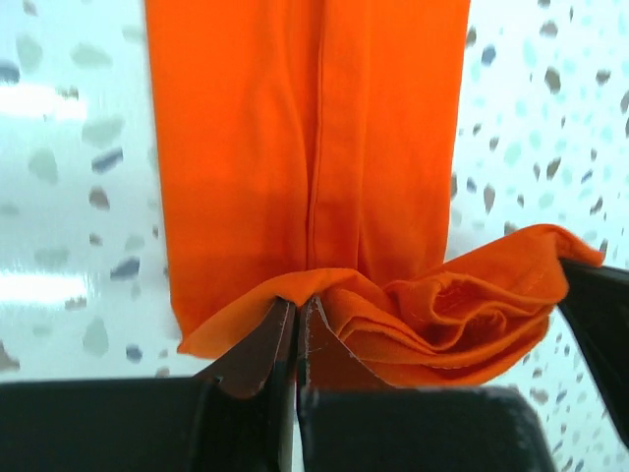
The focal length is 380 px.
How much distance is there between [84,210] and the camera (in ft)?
0.638

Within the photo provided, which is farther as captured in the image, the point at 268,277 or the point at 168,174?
the point at 268,277

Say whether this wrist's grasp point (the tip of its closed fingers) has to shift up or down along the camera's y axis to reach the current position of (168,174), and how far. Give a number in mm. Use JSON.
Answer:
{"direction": "up", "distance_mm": 59}

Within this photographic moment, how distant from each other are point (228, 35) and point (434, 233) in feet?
0.600

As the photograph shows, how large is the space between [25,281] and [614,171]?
1.516 feet

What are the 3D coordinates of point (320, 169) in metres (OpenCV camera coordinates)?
(0.000, -0.041, 0.224)

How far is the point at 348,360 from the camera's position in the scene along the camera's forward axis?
85mm

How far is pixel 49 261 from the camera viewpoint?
7.57 inches

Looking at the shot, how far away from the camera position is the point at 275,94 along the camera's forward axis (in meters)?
0.211

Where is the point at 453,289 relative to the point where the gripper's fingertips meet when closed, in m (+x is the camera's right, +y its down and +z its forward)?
(0.067, -0.002, 0.020)

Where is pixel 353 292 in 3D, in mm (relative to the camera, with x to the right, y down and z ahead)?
(14, 23, 168)

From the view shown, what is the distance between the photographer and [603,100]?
0.333 metres

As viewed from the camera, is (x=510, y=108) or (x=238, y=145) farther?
(x=510, y=108)

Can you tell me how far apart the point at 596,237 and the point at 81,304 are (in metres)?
0.422

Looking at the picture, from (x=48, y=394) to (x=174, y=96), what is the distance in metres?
0.194

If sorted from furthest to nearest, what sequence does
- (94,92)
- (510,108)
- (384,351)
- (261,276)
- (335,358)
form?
(510,108), (261,276), (94,92), (384,351), (335,358)

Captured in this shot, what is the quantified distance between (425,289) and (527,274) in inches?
1.76

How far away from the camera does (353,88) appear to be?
21.7cm

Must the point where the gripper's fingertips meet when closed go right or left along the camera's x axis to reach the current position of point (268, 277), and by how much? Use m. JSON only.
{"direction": "left", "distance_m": 0.023}

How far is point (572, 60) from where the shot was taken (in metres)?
0.310

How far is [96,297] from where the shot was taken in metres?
0.203

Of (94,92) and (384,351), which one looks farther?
(94,92)

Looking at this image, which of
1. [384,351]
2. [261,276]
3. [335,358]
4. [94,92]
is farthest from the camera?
[261,276]

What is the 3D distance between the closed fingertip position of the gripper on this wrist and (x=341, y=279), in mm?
22

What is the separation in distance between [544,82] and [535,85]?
11mm

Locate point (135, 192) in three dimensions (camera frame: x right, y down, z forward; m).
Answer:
(-0.099, -0.025, 0.202)

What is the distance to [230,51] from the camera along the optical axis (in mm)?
203
